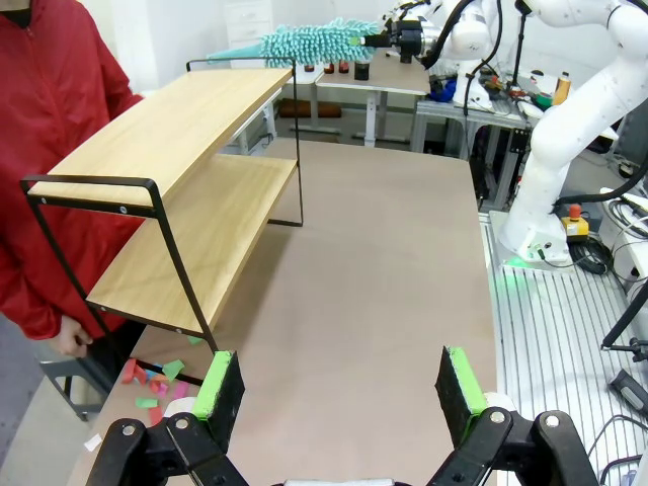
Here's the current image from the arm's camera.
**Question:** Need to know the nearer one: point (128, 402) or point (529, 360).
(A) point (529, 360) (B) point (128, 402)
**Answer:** (B) point (128, 402)

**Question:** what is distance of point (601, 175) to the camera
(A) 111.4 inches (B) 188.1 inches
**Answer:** (A) 111.4 inches

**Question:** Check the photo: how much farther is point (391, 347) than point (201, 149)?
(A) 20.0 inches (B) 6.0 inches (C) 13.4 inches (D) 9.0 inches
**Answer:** (D) 9.0 inches

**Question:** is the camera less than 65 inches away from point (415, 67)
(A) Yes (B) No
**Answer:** (B) No

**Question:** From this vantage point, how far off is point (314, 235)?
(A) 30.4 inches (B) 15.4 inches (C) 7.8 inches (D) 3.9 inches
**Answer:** (A) 30.4 inches

